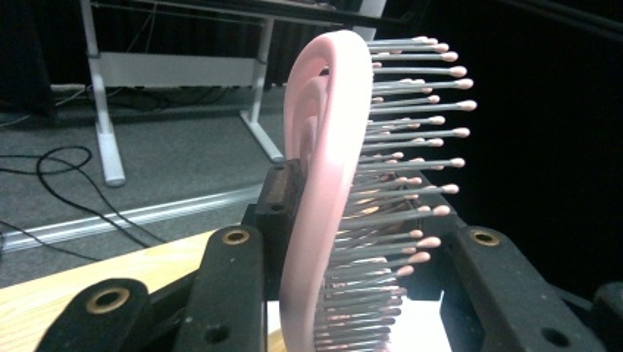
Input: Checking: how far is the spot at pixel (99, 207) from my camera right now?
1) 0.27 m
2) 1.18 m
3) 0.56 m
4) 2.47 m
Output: 2) 1.18 m
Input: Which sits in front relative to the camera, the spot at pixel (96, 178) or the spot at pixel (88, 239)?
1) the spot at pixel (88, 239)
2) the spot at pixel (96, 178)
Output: 1) the spot at pixel (88, 239)
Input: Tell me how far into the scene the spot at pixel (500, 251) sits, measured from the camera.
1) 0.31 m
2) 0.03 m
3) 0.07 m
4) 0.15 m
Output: 3) 0.07 m
